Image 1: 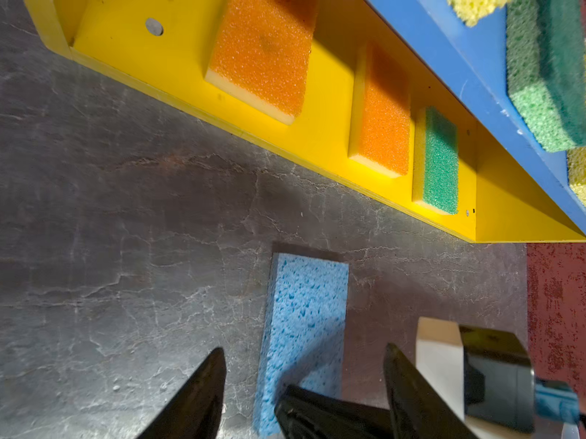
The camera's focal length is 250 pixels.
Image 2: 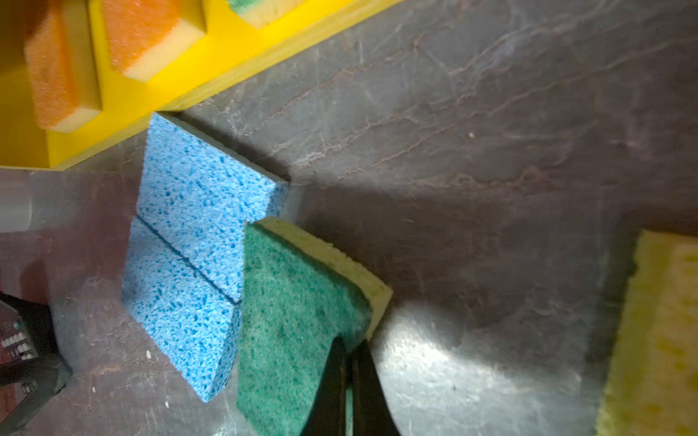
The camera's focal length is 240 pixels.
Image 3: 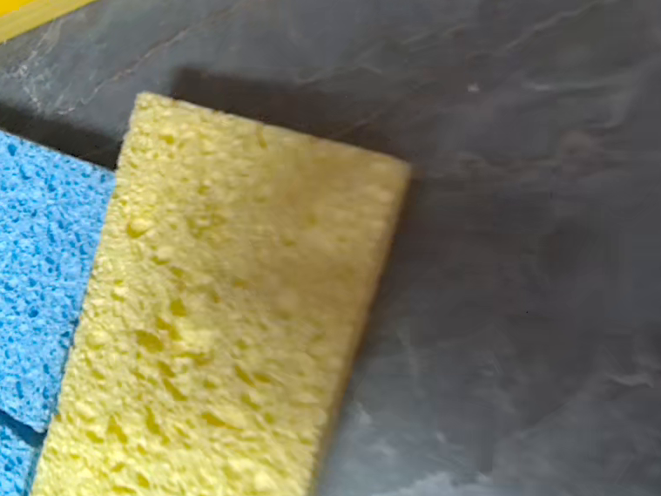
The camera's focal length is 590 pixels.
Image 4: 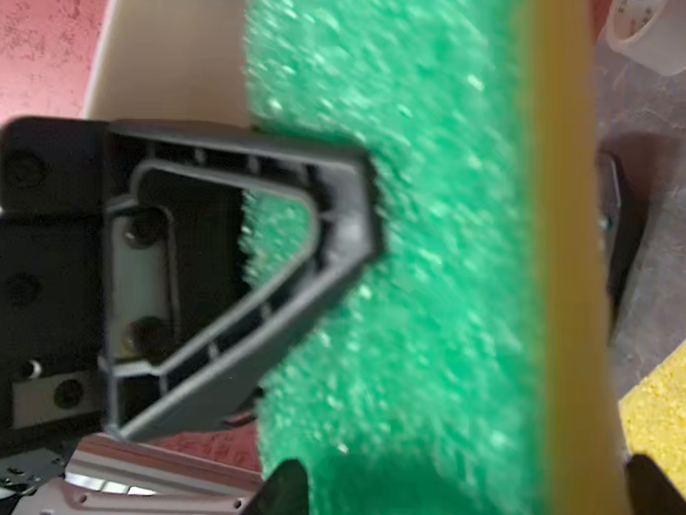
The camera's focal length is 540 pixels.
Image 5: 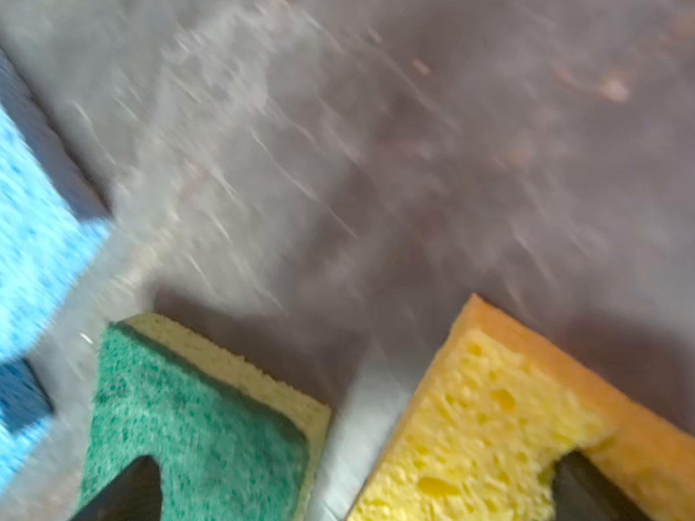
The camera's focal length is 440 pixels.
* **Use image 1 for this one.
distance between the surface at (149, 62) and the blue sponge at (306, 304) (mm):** 189
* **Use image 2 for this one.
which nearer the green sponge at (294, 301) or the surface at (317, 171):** green sponge at (294, 301)
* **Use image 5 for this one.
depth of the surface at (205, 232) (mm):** 129
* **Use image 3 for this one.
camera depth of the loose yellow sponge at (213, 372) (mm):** 152
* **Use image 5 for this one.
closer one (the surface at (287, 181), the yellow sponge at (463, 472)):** yellow sponge at (463, 472)
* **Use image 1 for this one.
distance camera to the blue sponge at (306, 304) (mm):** 200
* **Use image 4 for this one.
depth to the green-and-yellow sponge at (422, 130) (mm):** 76
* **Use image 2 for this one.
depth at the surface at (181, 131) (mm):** 160
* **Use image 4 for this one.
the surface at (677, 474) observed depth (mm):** 254
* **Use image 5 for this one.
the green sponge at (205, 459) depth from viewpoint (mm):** 115
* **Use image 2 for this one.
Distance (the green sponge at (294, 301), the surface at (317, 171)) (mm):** 63
